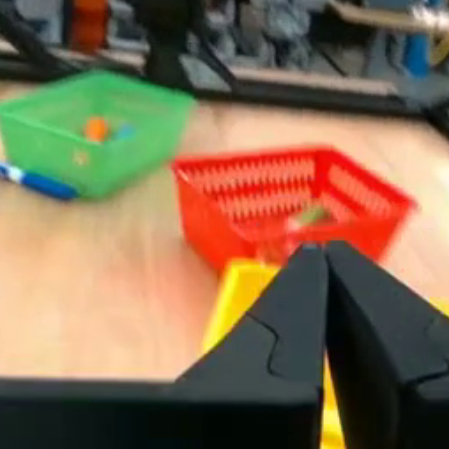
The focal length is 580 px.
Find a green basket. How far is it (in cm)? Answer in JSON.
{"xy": [53, 133], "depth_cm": 43.6}
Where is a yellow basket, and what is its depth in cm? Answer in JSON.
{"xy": [250, 274], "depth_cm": 29.4}
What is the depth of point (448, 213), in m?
0.54
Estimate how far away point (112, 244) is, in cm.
40.1
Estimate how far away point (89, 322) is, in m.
0.33
